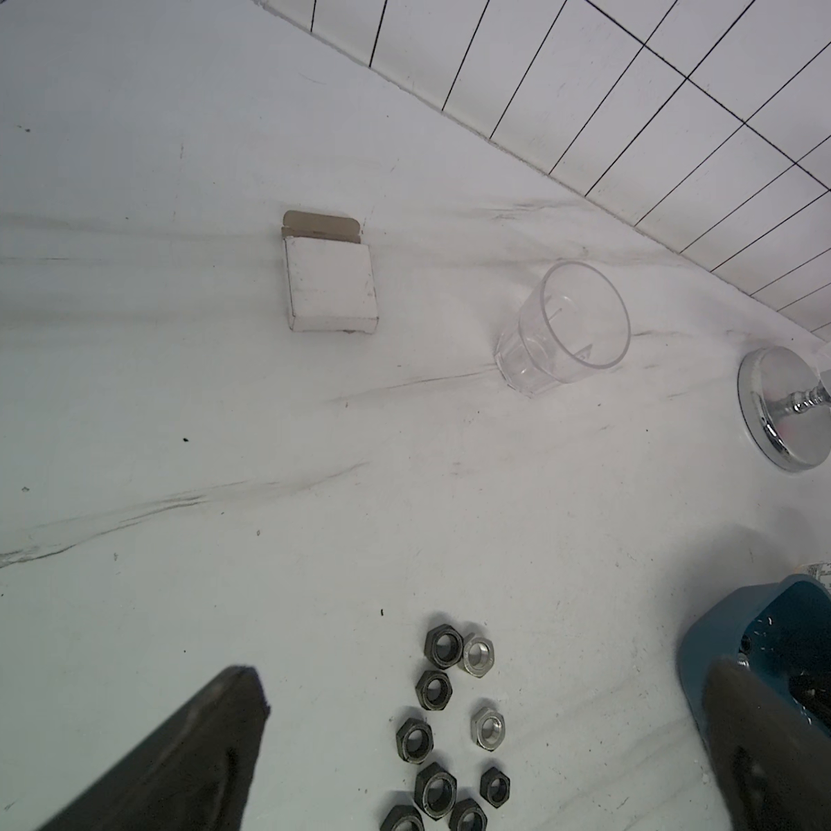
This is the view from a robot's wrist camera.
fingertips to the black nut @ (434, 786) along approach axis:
0.105 metres.
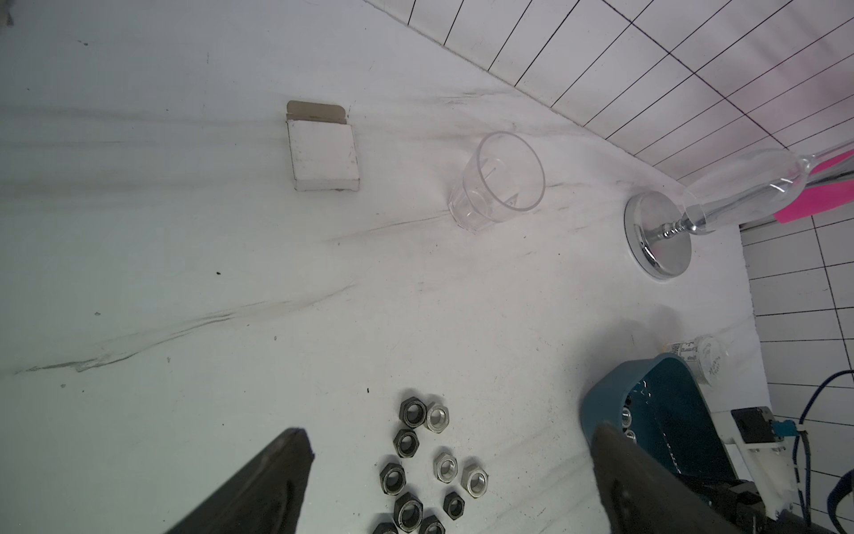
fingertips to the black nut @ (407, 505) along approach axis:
0.087 metres.
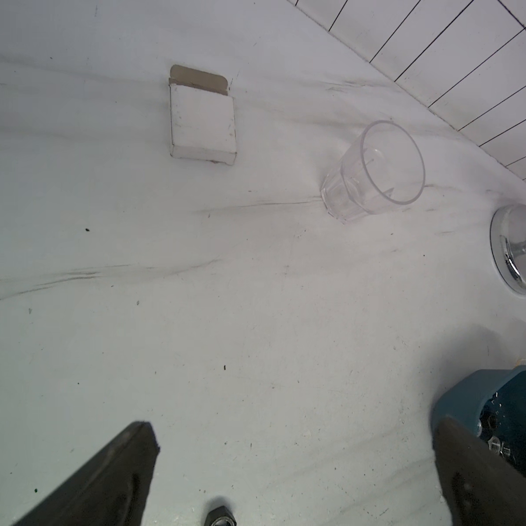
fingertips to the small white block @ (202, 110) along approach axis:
0.258 metres.
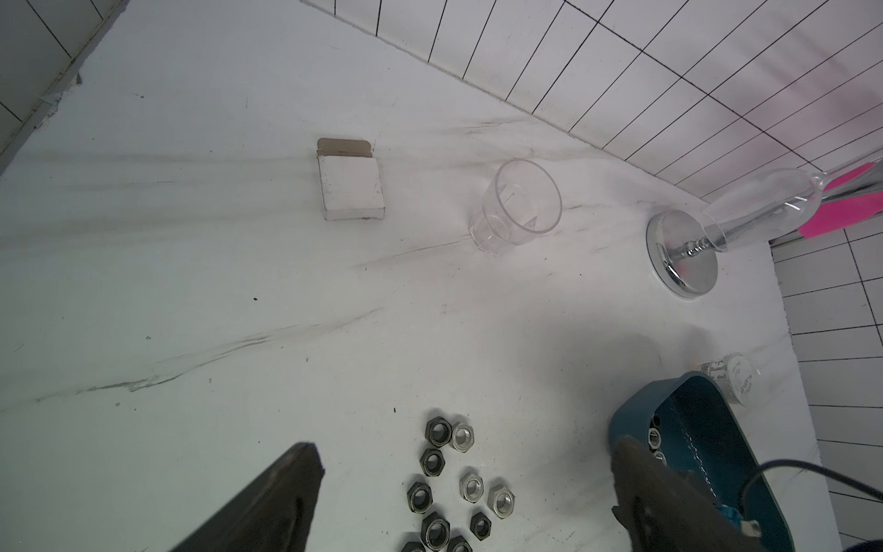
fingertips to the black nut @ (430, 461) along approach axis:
0.131 metres.
